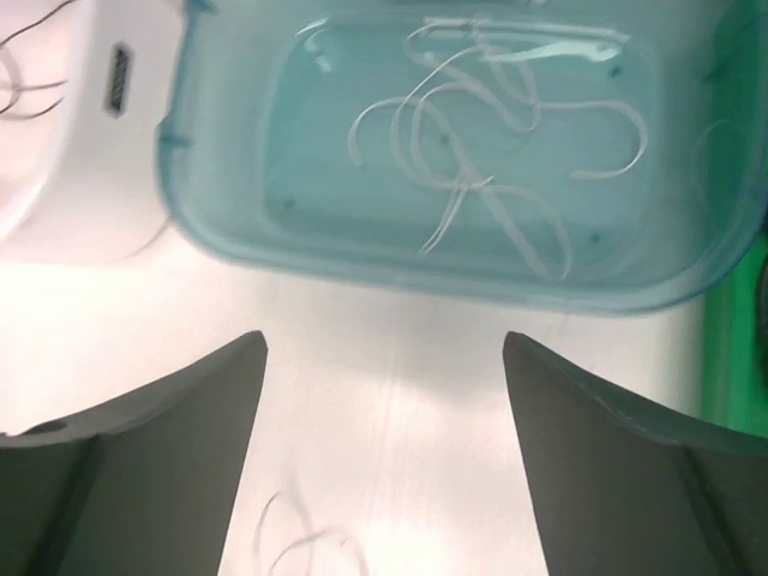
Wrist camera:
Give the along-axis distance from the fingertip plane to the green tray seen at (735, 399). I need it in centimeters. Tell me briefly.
Around 4 centimetres to go.

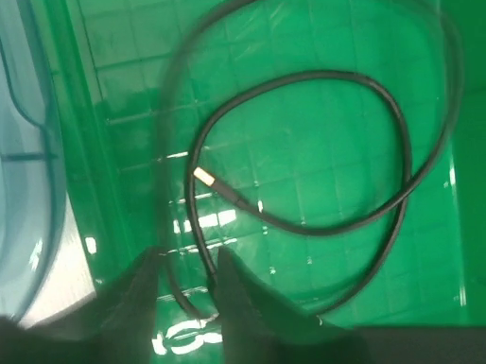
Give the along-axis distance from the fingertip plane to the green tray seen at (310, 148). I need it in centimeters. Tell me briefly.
Around 10 centimetres to go.

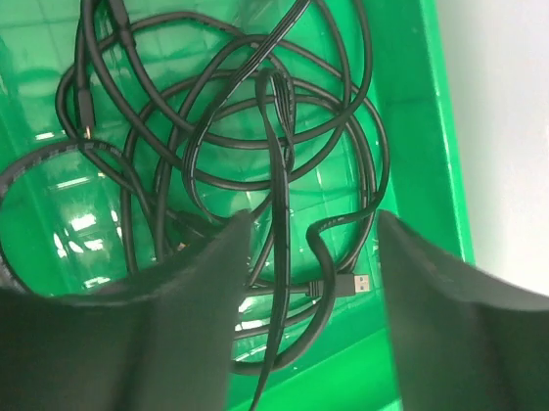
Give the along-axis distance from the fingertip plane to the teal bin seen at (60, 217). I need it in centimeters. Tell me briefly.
Around 3 centimetres to go.

